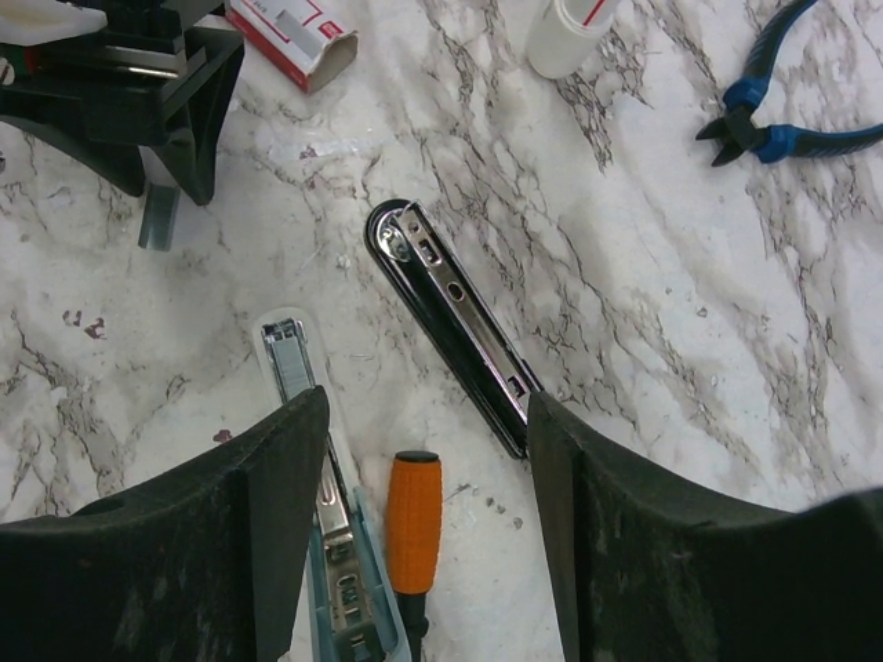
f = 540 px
Prompt: In gripper-forward terms, how far away is the orange-handled screwdriver from the tips? In centimetres, please.
Response: ~2.8 centimeters

Prompt: Which direction and how far sideways to align the fingertips with the orange-handled screwdriver? In centimetres, please.
Response: left by 0.8 centimeters

